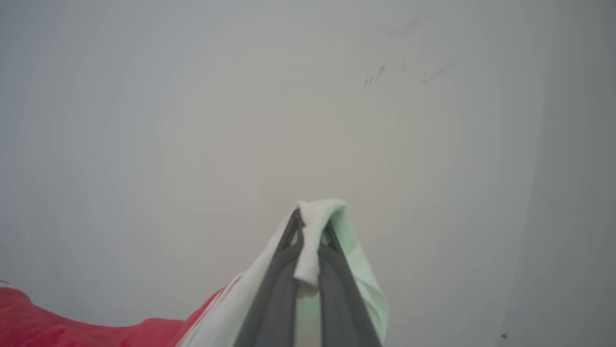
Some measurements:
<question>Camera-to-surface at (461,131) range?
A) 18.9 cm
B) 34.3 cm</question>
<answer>B</answer>
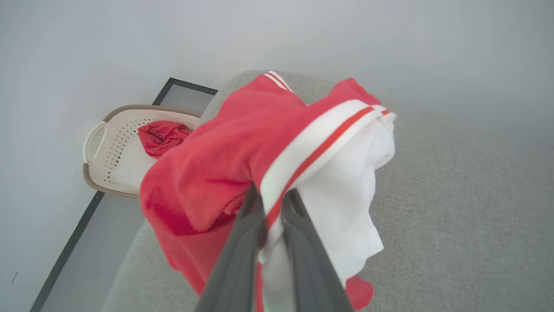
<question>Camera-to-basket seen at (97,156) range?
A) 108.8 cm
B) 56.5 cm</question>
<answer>B</answer>
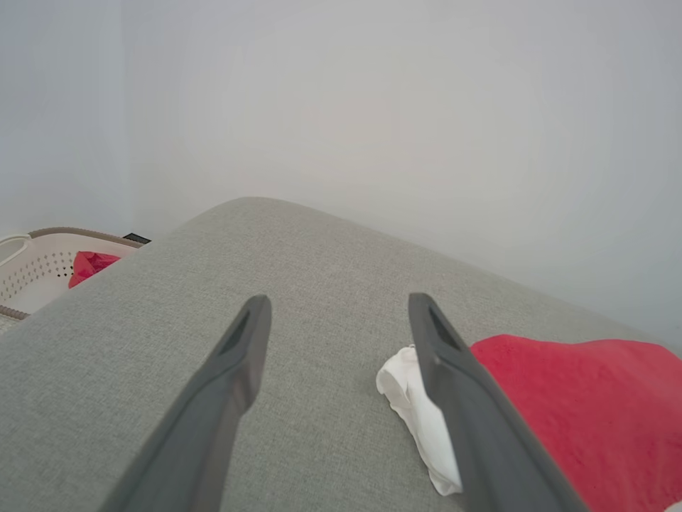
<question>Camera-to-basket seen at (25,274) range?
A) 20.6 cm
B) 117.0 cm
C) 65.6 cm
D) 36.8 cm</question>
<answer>C</answer>
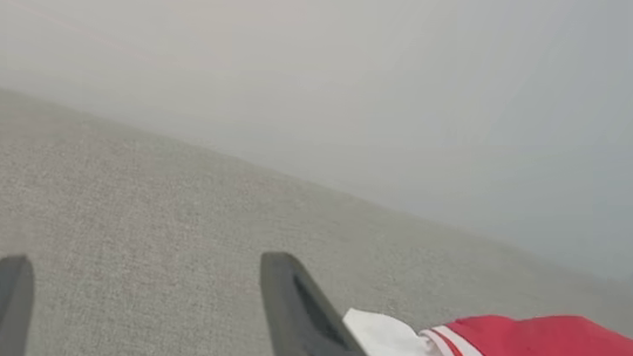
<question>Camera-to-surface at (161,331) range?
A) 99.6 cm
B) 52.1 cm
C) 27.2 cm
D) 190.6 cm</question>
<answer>C</answer>
